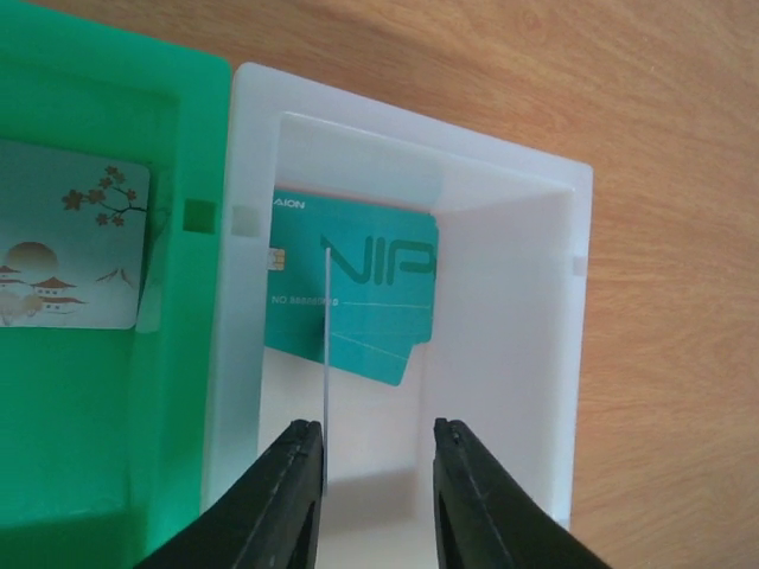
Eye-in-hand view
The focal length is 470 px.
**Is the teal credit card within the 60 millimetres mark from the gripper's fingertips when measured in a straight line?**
no

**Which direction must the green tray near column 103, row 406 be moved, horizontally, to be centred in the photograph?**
right

